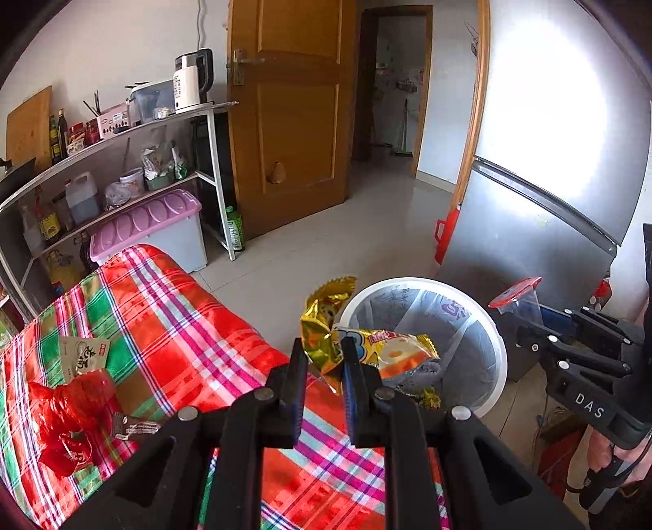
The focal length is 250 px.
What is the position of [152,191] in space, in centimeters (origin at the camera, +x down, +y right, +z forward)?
(-40.4, -77.8, 89.9)

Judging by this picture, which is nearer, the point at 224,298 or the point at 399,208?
the point at 224,298

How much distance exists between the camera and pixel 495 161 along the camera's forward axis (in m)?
0.46

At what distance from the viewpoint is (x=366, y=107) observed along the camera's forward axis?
7.593ft

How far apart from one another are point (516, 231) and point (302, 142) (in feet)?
3.56

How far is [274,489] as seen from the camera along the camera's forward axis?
0.13 metres

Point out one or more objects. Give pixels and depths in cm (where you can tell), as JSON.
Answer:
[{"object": "plaid-covered desk", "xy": [196, 326], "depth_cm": 23.8}, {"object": "white sachet", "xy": [84, 353]}, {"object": "crumpled red plastic bag", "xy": [71, 420]}, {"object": "white bin", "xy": [503, 355], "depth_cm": 26.3}]

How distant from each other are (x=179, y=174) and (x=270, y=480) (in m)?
1.23

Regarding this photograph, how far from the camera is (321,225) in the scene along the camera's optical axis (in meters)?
1.42

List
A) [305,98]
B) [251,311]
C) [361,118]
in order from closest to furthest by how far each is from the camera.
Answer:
[251,311], [305,98], [361,118]

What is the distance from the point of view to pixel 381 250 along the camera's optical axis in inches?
50.10

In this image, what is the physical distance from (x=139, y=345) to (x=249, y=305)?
0.75 metres

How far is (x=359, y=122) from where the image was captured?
7.745 ft

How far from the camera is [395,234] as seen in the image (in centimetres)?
140.3

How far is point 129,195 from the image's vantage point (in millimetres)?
807

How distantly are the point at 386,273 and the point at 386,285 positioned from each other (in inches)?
31.45

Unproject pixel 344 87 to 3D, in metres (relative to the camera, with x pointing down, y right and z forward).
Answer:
(-1.089, 0.123, 1.111)

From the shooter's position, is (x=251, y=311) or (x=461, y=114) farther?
(x=461, y=114)
